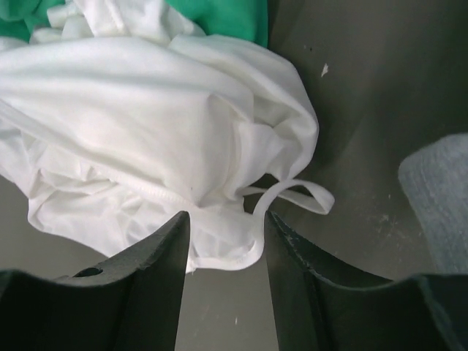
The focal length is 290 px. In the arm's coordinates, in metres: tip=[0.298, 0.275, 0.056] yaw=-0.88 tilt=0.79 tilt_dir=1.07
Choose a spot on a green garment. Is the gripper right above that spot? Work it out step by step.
Green garment: pixel (238, 18)
Going straight down, the gripper lands at: (232, 212)
Offset right in the image ≈ 0.001 m
Offset up in the image ≈ 0.100 m
Image right, in the arm's axes = (cos(yaw), sin(yaw)) = (cos(-0.88), sin(-0.88)) = (0.637, -0.771)
Image up, in the arm's axes = (-sin(yaw), cos(yaw)) = (0.771, 0.637)
Move = offset right * image right + offset up * image up = 0.001 * (0.637, -0.771) + 0.100 * (0.771, 0.637) = (0.078, 0.063) m
Goal = tip + move = (0.298, 0.275) + (0.078, 0.063) = (0.376, 0.338) m
Distance to move = sqrt(0.078^2 + 0.063^2) = 0.100 m
Lined up (within 0.02 m)? 0.100 >= 0.02, so no
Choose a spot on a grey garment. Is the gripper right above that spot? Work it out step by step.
Grey garment: pixel (433, 175)
Going straight down, the gripper lands at: (232, 212)
Offset right in the image ≈ 0.080 m
Offset up in the image ≈ 0.031 m
Image right, in the arm's axes = (cos(yaw), sin(yaw)) = (cos(-0.88), sin(-0.88)) = (0.637, -0.771)
Image up, in the arm's axes = (-sin(yaw), cos(yaw)) = (0.771, 0.637)
Move = offset right * image right + offset up * image up = 0.080 * (0.637, -0.771) + 0.031 * (0.771, 0.637) = (0.075, -0.042) m
Goal = tip + move = (0.298, 0.275) + (0.075, -0.042) = (0.373, 0.233) m
Distance to move = sqrt(0.075^2 + (-0.042)^2) = 0.086 m
Lined up (within 0.02 m)? 0.086 >= 0.02, so no
